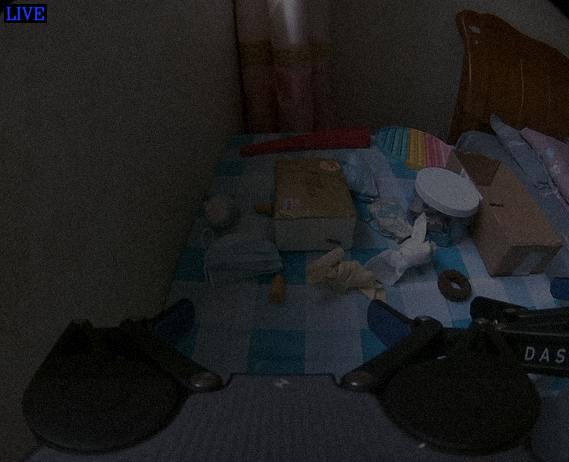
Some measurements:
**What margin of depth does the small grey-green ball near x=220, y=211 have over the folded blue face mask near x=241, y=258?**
~49 mm

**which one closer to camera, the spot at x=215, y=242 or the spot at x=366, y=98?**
the spot at x=215, y=242

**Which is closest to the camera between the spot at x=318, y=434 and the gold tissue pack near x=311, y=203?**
the spot at x=318, y=434

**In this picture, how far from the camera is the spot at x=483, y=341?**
~69 mm

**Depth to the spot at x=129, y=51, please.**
~173 mm

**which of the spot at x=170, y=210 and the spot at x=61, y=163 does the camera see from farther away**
the spot at x=170, y=210

